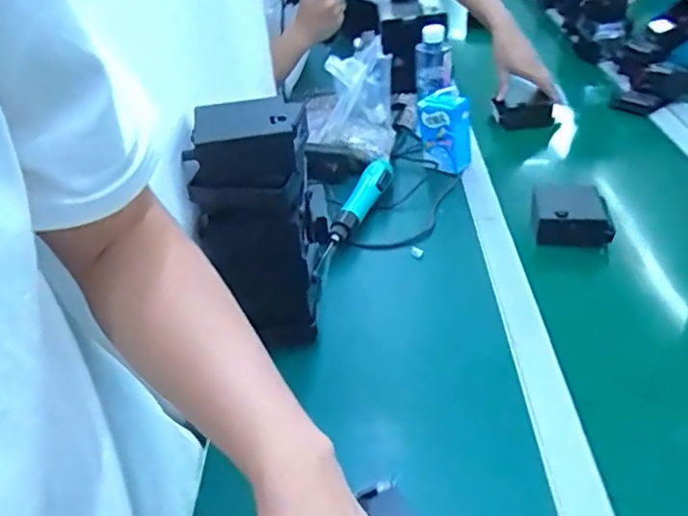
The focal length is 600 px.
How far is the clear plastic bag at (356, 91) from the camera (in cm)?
91.7
